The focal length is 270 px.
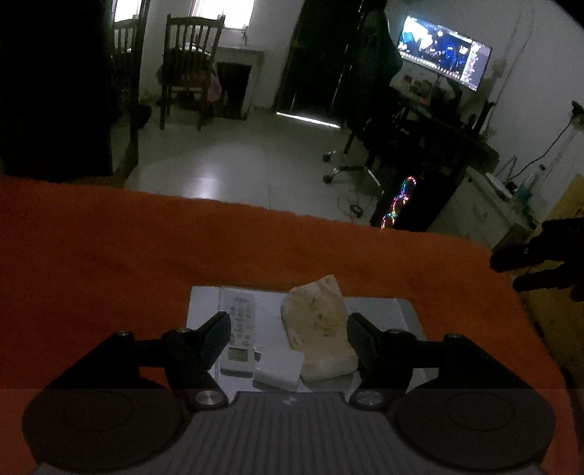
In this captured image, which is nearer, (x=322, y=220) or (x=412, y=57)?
(x=322, y=220)

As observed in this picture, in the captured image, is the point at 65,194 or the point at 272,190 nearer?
the point at 65,194

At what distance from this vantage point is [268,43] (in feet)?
6.913

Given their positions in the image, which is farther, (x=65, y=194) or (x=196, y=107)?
(x=196, y=107)

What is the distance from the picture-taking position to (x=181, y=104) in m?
2.187

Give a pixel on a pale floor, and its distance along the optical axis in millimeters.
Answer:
[237,164], 1637 millimeters

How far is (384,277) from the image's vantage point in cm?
55.6

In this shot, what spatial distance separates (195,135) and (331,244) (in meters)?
1.737

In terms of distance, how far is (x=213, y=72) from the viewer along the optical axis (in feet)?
5.506

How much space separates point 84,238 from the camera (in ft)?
1.353

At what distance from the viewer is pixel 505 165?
1067mm

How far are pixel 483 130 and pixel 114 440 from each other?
185.8 centimetres

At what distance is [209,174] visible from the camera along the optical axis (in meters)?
1.496

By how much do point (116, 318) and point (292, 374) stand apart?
26.9 cm

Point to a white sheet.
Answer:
(380, 311)

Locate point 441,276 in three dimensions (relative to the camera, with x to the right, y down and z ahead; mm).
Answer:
(377, 53, 599)

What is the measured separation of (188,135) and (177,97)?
67.9 centimetres

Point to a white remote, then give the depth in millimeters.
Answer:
[238, 334], 376 millimeters

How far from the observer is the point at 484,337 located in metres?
0.500

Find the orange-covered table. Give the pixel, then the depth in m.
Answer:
(110,256), 0.409 m

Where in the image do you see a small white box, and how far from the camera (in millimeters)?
(279,373), 332 millimeters

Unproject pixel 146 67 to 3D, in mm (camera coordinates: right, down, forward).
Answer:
(-1246, -1645, 1735)
